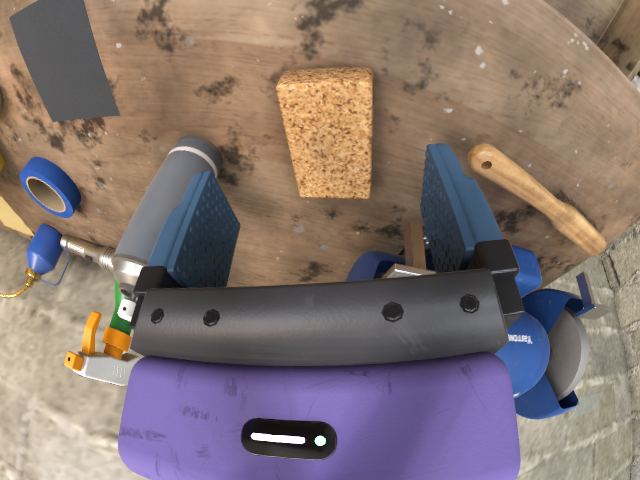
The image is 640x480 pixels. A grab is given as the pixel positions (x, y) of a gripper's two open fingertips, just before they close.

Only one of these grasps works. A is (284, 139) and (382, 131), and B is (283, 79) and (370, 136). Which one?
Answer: A

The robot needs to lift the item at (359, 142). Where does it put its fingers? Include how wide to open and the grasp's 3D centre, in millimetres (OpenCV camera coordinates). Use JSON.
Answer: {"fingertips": [[280, 133], [386, 132]], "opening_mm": 84, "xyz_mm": [10, -85, 222]}

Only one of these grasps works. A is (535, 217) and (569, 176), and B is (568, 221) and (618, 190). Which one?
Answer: A

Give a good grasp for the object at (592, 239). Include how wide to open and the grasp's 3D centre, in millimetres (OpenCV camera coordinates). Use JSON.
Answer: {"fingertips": [[528, 213], [576, 178]], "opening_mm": 68, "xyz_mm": [235, -44, 234]}

